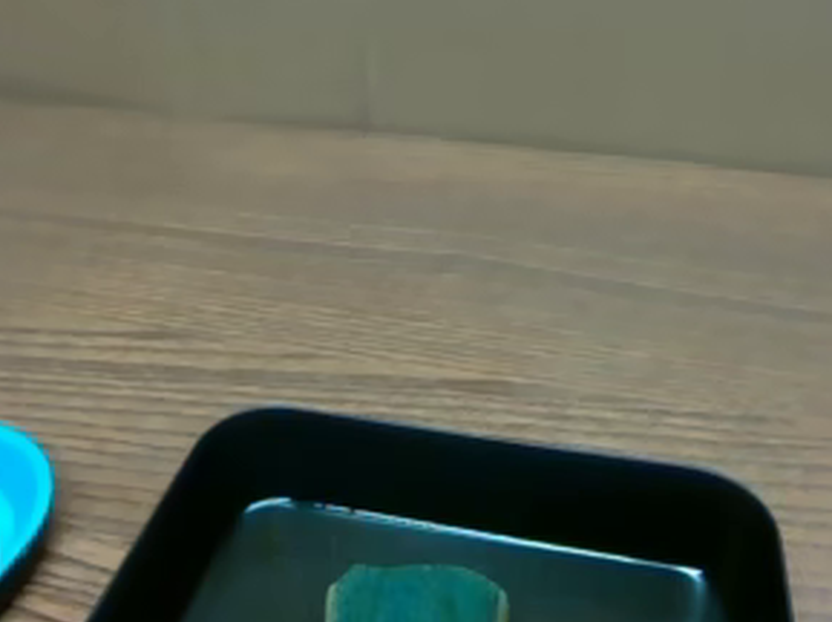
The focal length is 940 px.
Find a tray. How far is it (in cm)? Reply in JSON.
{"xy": [623, 542], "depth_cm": 31.5}
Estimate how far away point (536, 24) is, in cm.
61.0
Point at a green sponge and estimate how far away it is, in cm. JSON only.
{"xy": [418, 620], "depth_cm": 26.4}
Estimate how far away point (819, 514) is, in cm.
34.5
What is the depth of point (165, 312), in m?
0.46
